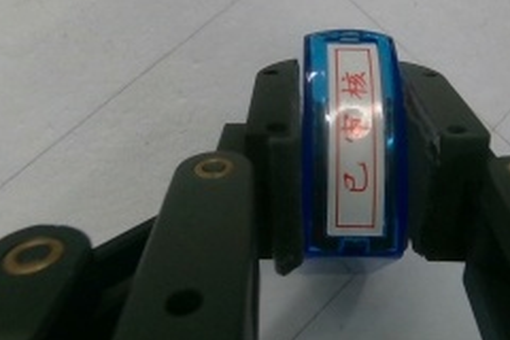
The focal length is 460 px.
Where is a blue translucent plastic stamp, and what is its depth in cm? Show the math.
Position in the image: (353, 109)
Opposite edges: (354, 30), (354, 256)
Apparent span = 256 - 30 = 226 px
Actual span ≈ 5.4 cm
Distance from the camera = focal length * actual span / apparent span = 460 * 5.4 / 226 = 11.0 cm
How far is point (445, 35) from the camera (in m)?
0.16
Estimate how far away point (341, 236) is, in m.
0.10
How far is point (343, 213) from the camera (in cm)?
10.0
